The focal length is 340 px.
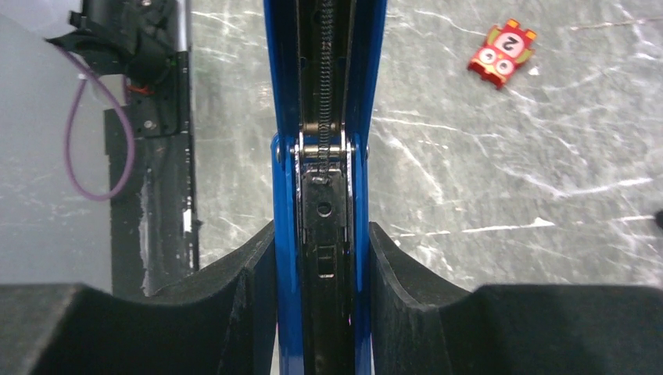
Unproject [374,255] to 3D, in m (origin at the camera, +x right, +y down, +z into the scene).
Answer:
(0.011, 0.021, 0.103)

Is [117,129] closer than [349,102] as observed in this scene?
No

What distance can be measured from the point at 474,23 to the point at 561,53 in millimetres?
106

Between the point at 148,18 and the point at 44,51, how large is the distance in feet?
0.593

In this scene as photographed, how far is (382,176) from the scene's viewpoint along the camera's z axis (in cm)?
41.5

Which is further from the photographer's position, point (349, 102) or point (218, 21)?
point (218, 21)

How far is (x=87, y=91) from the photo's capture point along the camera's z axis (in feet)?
1.587

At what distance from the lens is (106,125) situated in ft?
1.554

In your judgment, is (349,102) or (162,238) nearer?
(349,102)

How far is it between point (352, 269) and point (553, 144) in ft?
1.255

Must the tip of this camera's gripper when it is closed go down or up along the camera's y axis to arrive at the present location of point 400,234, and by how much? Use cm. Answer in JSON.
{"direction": "down", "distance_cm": 4.0}

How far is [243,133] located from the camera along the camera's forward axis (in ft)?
1.467

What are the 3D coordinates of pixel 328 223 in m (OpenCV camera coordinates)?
(-0.003, 0.011, 0.100)

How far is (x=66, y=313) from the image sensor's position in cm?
3.2

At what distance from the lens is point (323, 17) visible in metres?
0.084

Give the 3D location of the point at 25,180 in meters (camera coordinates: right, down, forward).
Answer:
(-0.454, -0.008, 0.488)

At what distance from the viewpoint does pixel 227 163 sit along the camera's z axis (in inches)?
17.60

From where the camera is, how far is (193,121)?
0.460m

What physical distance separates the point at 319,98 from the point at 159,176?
0.433 m

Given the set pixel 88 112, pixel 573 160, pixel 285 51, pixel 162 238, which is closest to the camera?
pixel 285 51

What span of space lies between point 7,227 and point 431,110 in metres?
0.616

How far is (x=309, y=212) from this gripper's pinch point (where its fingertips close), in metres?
0.051

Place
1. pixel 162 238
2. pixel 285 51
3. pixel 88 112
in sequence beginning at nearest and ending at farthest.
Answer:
1. pixel 285 51
2. pixel 162 238
3. pixel 88 112

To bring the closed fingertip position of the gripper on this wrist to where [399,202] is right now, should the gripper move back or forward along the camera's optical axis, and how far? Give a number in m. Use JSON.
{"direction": "forward", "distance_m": 0.260}

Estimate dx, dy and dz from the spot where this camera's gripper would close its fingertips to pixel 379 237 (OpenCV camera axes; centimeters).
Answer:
(2.0, -0.1, -3.1)

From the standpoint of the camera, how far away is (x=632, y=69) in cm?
38.2

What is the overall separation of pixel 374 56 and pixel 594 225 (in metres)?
0.402
